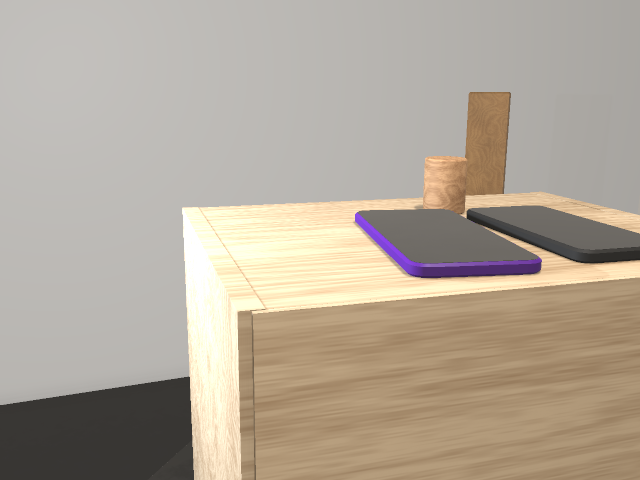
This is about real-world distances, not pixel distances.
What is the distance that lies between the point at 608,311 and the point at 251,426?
0.200 metres

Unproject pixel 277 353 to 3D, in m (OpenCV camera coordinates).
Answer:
(-0.020, 0.052, 0.294)

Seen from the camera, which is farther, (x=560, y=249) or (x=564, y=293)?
(x=560, y=249)

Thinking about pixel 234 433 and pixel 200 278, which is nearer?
pixel 234 433

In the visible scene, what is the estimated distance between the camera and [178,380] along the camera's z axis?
305.7cm

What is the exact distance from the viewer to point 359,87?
310.4 centimetres

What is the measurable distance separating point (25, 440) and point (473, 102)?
6.935 ft

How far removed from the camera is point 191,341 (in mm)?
536

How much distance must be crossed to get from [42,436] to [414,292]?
2631 millimetres

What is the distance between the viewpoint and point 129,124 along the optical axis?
9.034 feet

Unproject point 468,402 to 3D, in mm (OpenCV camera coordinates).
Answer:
(77, 84, 332)

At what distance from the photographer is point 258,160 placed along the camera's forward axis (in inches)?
117.99

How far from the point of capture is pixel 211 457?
0.435 m

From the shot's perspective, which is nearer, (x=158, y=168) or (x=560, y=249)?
(x=560, y=249)

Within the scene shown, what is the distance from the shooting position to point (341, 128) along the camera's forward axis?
3.115m

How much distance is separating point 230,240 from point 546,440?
22.8 cm

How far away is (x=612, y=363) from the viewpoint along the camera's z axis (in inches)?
13.97

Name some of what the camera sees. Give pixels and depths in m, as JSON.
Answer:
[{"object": "cylinder", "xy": [445, 183], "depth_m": 0.512}]
